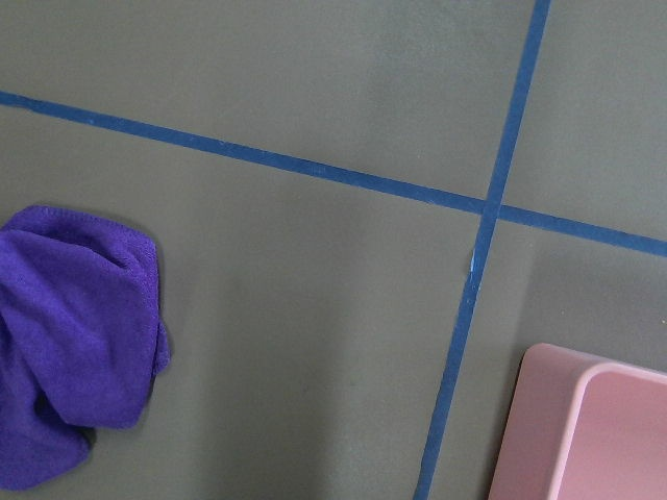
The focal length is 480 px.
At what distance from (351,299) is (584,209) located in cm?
16.7

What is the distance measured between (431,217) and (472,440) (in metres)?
0.154

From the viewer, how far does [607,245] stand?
321 millimetres

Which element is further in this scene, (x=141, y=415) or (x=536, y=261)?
(x=141, y=415)

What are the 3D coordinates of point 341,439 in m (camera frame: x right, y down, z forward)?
(0.004, 0.132, 0.333)

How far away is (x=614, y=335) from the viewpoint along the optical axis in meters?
0.320

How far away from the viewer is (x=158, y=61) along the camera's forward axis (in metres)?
0.342

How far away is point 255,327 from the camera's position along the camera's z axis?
1.108 ft

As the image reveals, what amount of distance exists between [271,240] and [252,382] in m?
0.101

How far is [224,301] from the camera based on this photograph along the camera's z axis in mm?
339

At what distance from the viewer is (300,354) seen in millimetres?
335

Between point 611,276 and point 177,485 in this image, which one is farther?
point 177,485

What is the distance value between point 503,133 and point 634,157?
0.087 meters

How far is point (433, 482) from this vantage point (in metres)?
0.329

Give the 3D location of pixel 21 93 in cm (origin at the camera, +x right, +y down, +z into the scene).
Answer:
(-22.8, -11.3, 35.0)

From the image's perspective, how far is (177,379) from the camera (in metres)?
0.343

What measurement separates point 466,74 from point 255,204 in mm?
169

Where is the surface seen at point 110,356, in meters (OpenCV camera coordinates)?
(-0.154, 0.075, 0.332)

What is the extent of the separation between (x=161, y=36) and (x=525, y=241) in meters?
0.291

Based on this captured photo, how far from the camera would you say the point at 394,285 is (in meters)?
0.330

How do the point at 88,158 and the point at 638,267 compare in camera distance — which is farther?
the point at 88,158
